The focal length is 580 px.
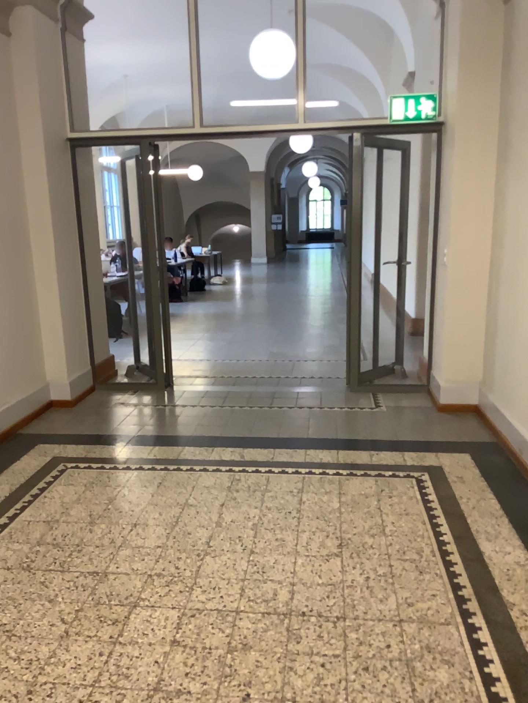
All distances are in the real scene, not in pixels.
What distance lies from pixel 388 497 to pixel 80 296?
3141 mm

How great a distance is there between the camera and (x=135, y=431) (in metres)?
4.09

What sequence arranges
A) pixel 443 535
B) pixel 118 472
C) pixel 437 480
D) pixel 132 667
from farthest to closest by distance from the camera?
pixel 118 472, pixel 437 480, pixel 443 535, pixel 132 667

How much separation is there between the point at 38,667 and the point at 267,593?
849 millimetres

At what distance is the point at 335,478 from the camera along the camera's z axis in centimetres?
331

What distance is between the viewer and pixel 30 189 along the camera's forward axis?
4.34 meters

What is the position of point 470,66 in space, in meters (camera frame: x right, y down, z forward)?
(1.40, -1.88, 3.91)

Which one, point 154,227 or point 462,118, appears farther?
point 154,227

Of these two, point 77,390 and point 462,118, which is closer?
point 462,118

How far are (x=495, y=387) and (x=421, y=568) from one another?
1961mm

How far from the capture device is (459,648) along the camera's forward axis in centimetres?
197

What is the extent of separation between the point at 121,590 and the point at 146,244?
3.29m

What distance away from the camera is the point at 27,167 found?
14.1 ft

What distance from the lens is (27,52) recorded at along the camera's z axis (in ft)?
14.0

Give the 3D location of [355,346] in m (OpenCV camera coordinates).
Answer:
(0.79, 0.02, 4.95)

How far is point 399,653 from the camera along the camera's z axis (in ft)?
6.43

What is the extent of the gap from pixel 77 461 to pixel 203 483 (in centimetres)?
89

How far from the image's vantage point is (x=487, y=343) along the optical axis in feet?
14.0

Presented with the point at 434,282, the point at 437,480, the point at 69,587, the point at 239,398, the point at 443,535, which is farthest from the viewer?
the point at 239,398

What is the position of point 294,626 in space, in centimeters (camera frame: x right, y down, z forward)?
(11, 103, 210)

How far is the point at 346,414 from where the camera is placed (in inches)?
171

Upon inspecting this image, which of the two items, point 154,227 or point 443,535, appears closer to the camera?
point 443,535

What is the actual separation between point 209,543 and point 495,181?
3058mm
